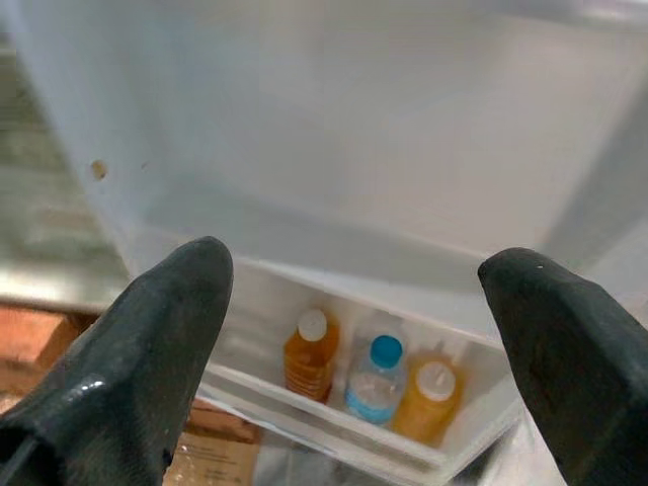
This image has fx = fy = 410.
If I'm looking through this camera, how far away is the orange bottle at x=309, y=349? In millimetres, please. ~457 millimeters
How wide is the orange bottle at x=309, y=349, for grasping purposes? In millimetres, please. ~58 millimeters
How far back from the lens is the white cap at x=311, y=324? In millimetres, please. ~447 millimeters
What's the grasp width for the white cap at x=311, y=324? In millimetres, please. ~31 millimeters
